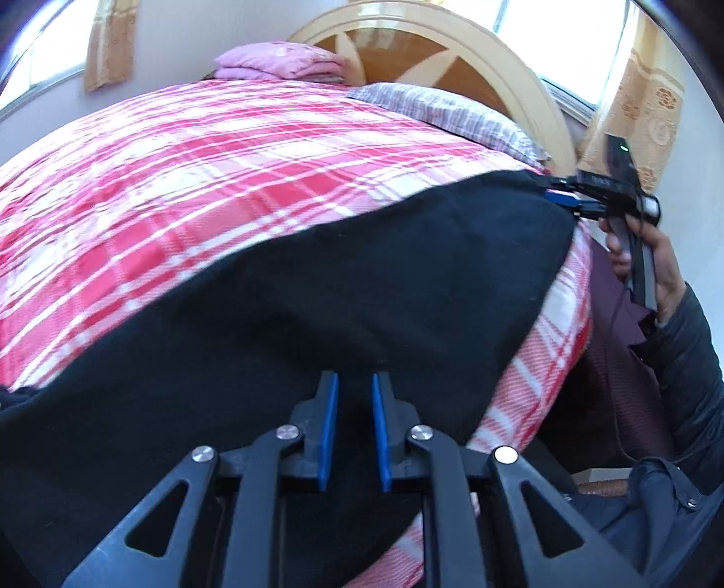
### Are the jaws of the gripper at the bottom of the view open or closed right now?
The gripper is open, with a gap between its two blue-lined fingers.

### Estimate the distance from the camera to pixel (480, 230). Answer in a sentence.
The distance between the camera and pixel (480, 230) comes out to 20.8 cm.

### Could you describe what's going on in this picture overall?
A dark piece of fabric is spread over a bed with a plaid cover, and a gripper reaches in from the bottom of the view. On the right, a person's hand holds another gripper device at the far end of the fabric. Pillows, a curved headboard and bright windows with curtains are in the background.

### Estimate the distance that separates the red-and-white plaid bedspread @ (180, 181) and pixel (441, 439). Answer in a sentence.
The direct distance between the red-and-white plaid bedspread @ (180, 181) and pixel (441, 439) works out to 29.8 cm.

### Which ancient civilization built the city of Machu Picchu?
The Inca

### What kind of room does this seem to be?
A bedroom

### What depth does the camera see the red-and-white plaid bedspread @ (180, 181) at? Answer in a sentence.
The range from the camera to the red-and-white plaid bedspread @ (180, 181) is 21.8 cm.

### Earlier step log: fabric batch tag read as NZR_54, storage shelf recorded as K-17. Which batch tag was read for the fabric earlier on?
The fabric batch tag was read as NZR_54.

